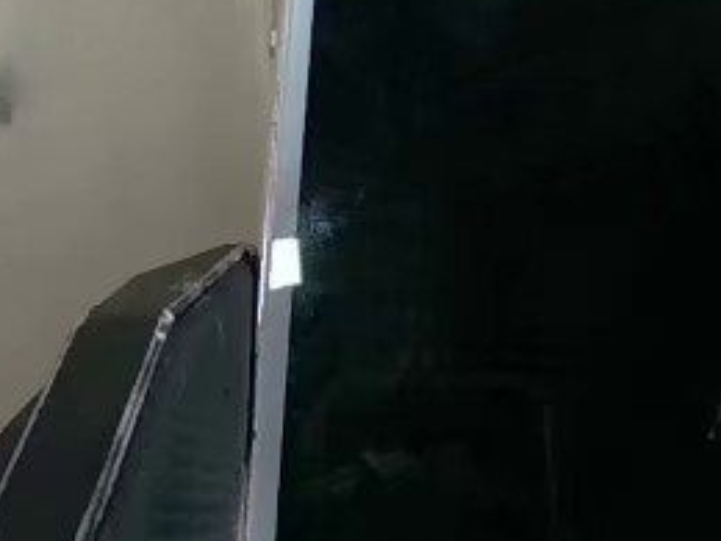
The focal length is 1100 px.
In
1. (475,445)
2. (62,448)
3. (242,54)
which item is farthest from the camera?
(242,54)

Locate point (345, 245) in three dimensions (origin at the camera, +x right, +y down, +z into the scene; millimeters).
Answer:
(-1, -2, 102)

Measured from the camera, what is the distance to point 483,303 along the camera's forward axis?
100mm

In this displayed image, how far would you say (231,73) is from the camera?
0.120m

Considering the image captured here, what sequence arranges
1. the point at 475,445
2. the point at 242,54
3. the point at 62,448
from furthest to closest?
the point at 242,54 > the point at 475,445 > the point at 62,448

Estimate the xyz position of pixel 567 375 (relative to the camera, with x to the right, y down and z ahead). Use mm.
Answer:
(19, 9, 99)

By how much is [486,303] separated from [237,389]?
24mm

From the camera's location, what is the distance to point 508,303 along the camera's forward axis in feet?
0.329

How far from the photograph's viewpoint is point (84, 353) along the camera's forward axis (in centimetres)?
7.8

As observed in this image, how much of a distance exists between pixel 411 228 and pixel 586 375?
21mm

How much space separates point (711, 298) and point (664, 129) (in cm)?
1.7

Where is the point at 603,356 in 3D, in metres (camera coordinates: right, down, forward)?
(0.022, 0.008, 0.099)

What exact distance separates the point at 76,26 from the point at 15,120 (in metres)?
0.012

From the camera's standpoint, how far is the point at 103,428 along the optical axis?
0.070 m

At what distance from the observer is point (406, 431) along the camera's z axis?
98 millimetres

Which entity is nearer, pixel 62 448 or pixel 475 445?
pixel 62 448

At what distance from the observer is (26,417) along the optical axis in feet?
0.237

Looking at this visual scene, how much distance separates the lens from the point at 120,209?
0.382 ft

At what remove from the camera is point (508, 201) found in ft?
0.336

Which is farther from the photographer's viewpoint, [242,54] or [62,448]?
[242,54]

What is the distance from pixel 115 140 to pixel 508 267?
0.045 meters

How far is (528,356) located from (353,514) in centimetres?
2.1
